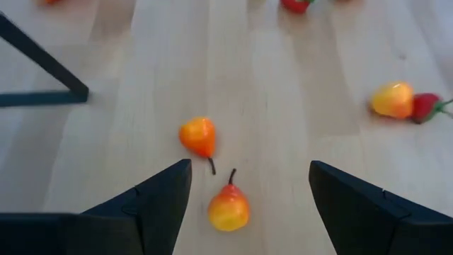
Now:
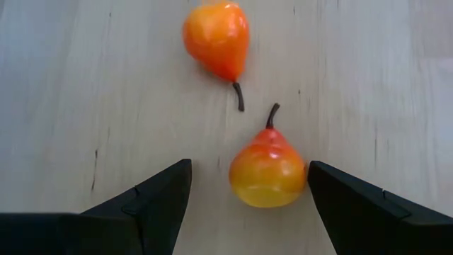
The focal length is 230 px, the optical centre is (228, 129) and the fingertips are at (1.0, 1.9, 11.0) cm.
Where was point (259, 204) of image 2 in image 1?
[225, 229]
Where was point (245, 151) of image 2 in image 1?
[216, 198]
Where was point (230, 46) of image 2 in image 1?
[205, 140]
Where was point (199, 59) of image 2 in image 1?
[188, 146]
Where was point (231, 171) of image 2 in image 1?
[208, 209]
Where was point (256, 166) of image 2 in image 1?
[223, 206]
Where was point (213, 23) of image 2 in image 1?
[195, 129]
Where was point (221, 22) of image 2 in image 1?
[200, 128]
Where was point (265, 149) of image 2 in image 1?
[227, 196]
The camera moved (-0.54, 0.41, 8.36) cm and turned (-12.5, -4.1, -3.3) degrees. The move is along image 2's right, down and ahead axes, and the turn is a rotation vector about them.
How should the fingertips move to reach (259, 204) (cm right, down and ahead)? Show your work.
Same point in image 1: (225, 229)
Lens distortion: small
Corrected for the turn = (225, 229) rotated by (12.5, 4.1, 3.3) degrees = (237, 174)
Disparity in y = 174 - 204 = -30 px
Pixels from centre = 174 - 129 = 45 px
Depth = (focal length × move down - pixels from centre × move ahead) / disparity = (230 × 0.41 - 45 × 8.36) / (-30) = (94.3 - 376.2) / (-30) = -281.9 / (-30) = 9.4 cm
Right of the camera = (x - centre x) × depth / focal length = (259 - 228) × 9.4 / 230 = 1.3 cm
Down from the camera = (y - centre y) × depth / focal length = (204 - 129) × 9.4 / 230 = 3.1 cm
Offset = (right, down, depth) - fingertips = (1.3, 3.1, 9.4) - (1.0, 1.9, 11.0) = (0.3, 1.2, -1.6) cm
Would the fingertips close on that exact spot? yes
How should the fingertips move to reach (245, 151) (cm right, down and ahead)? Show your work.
Same point in image 1: (216, 198)
Lens distortion: small
Corrected for the turn = (216, 198) rotated by (12.5, 4.1, 3.3) degrees = (230, 146)
Disparity in x = 230 - 245 = -15 px
Pixels from centre = 230 - 228 = 2 px
Depth = (focal length × move right - pixels from centre × move ahead) / disparity = (230 × (-0.54) - 2 × 8.36) / (-15) = (-124.2 - 16.72) / (-15) = -140.92 / (-15) = 9.4 cm
Right of the camera = (x - centre x) × depth / focal length = (245 - 228) × 9.4 / 230 = 0.7 cm
Down from the camera = (y - centre y) × depth / focal length = (151 - 129) × 9.4 / 230 = 0.9 cm
Offset = (right, down, depth) - fingertips = (0.7, 0.9, 9.4) - (1.0, 1.9, 11.0) = (-0.3, -1.0, -1.6) cm
Would the fingertips close on that exact spot? maybe
